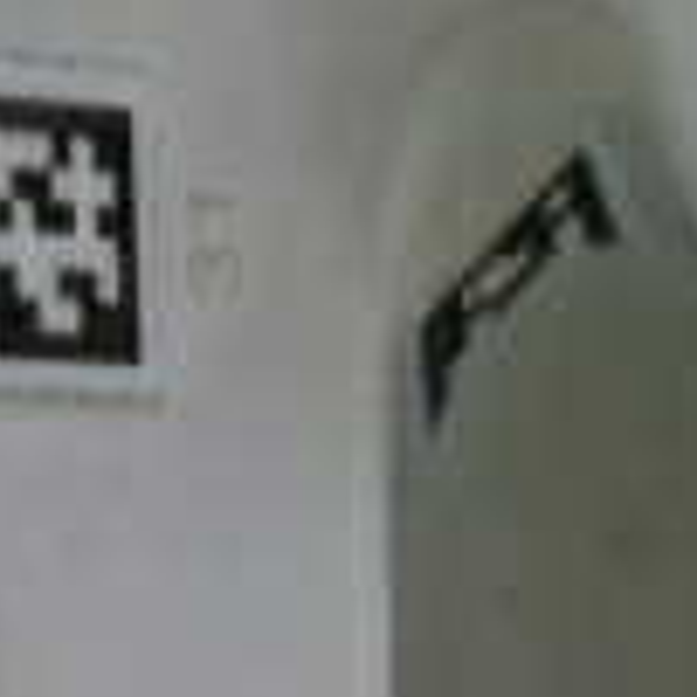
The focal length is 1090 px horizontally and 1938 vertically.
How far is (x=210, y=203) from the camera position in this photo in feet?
0.469

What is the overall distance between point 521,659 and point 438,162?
71 millimetres

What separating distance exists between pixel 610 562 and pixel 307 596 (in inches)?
3.71

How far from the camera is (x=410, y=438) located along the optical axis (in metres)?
0.100

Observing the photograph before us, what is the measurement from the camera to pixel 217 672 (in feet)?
0.515

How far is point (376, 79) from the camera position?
0.455 feet

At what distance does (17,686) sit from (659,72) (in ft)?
0.322

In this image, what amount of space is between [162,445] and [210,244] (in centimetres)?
1.7

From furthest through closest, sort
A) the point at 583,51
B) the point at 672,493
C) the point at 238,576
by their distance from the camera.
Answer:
the point at 238,576, the point at 583,51, the point at 672,493

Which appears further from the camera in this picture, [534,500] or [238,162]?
[238,162]

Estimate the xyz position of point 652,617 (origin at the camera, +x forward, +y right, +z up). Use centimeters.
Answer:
(5.9, 1.7, -0.8)

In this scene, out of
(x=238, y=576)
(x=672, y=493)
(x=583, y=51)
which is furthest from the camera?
(x=238, y=576)

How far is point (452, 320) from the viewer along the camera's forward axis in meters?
0.106

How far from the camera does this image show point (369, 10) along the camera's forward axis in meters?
0.137

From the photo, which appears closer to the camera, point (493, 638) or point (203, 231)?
point (493, 638)

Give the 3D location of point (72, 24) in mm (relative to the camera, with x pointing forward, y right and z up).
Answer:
(139, -32, 22)

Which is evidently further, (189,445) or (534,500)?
(189,445)

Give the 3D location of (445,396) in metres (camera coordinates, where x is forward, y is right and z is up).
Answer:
(0.097, 0.009, -0.002)

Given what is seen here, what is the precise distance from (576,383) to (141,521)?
8.8 centimetres

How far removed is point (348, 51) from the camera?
138mm

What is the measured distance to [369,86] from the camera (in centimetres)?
13.9

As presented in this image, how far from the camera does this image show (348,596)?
15.4 cm
